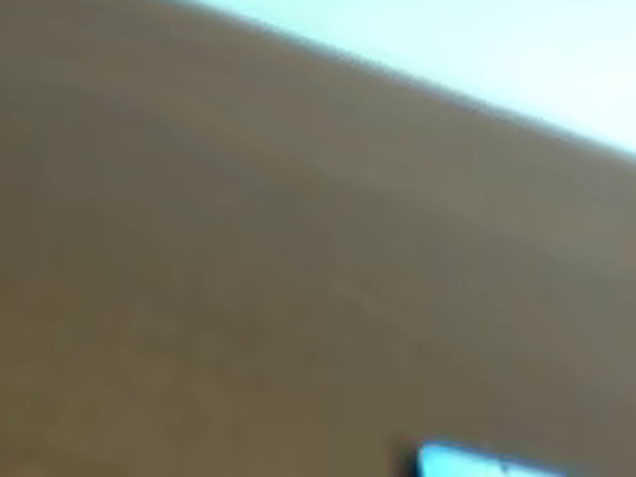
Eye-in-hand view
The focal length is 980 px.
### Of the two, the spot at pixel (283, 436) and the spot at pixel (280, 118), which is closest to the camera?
the spot at pixel (283, 436)

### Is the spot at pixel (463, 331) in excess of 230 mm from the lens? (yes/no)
yes

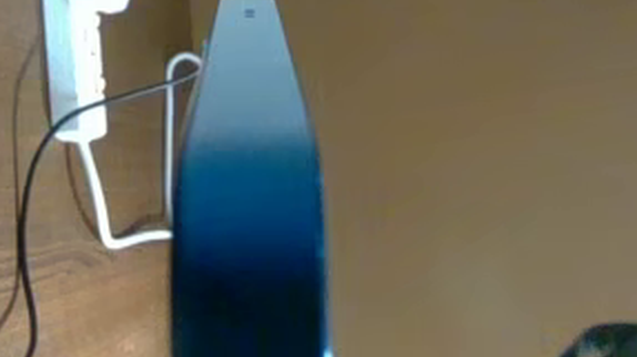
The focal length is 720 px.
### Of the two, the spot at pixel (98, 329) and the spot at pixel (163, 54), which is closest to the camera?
the spot at pixel (98, 329)

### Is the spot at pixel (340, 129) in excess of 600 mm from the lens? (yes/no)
yes

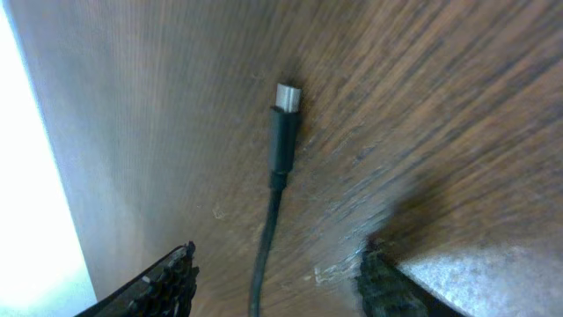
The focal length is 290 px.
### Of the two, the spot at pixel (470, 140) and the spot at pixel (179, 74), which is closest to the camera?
the spot at pixel (470, 140)

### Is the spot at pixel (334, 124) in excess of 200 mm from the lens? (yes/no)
no

